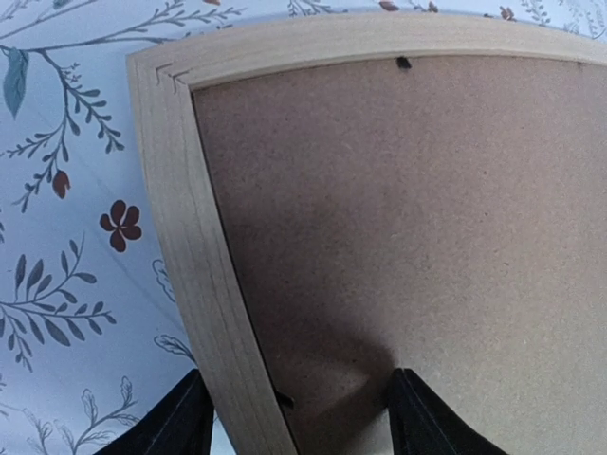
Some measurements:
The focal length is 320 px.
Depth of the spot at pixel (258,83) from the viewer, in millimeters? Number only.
93
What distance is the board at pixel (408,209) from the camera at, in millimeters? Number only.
100
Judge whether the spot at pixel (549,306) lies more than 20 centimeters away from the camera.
no
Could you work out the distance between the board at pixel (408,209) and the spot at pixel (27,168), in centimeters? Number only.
14
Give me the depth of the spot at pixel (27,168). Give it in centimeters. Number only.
10
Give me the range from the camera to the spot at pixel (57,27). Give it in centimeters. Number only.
10
